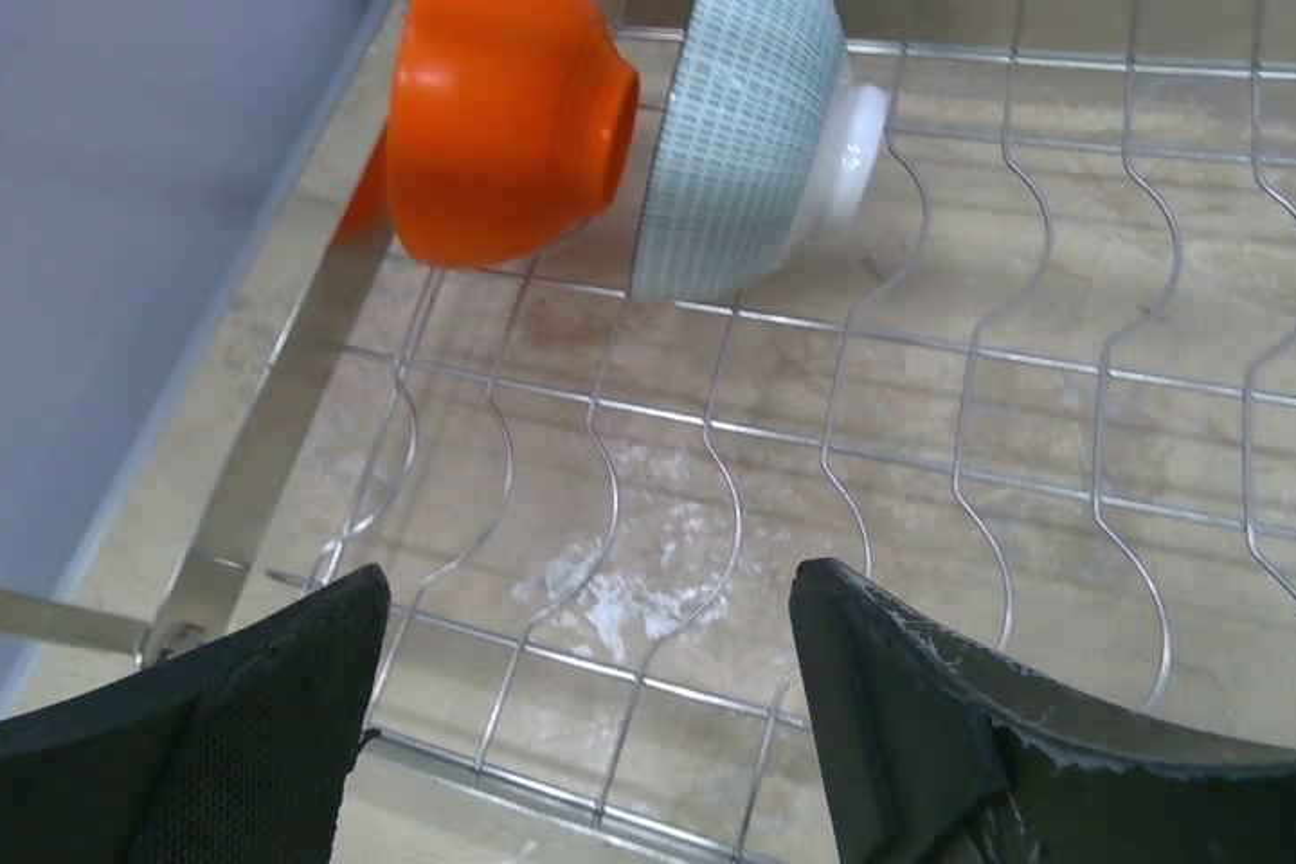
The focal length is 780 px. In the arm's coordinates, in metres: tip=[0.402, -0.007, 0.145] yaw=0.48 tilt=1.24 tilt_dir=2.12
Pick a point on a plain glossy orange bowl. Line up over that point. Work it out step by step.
Plain glossy orange bowl: pixel (490, 126)
Going straight down, the gripper lands at: (691, 660)
Error right in the picture ~ -0.037 m
Error up in the picture ~ 0.129 m
Picture right, in the arm's axes = (cos(yaw), sin(yaw)) = (cos(0.48), sin(0.48)) = (0.887, 0.462)
Picture up, in the arm's axes = (-sin(yaw), cos(yaw)) = (-0.462, 0.887)
Move = error right * picture right + error up * picture up = -0.037 * (0.887, 0.462) + 0.129 * (-0.462, 0.887) = (-0.092, 0.097) m
New position = tip + move = (0.402, -0.007) + (-0.092, 0.097) = (0.310, 0.090) m
Distance to move = sqrt((-0.092)**2 + 0.097**2) = 0.134 m
Already lined up (within 0.02 m)? 0.134 >= 0.02, so no
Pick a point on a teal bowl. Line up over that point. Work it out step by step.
Teal bowl: pixel (733, 153)
Going straight down, the gripper lands at: (691, 660)
Error right in the picture ~ 0.029 m
Error up in the picture ~ 0.106 m
Picture right, in the arm's axes = (cos(yaw), sin(yaw)) = (cos(0.48), sin(0.48)) = (0.887, 0.462)
Picture up, in the arm's axes = (-sin(yaw), cos(yaw)) = (-0.462, 0.887)
Move = error right * picture right + error up * picture up = 0.029 * (0.887, 0.462) + 0.106 * (-0.462, 0.887) = (-0.023, 0.107) m
New position = tip + move = (0.402, -0.007) + (-0.023, 0.107) = (0.379, 0.100) m
Distance to move = sqrt((-0.023)**2 + 0.107**2) = 0.109 m
Already lined up (within 0.02 m)? 0.109 >= 0.02, so no
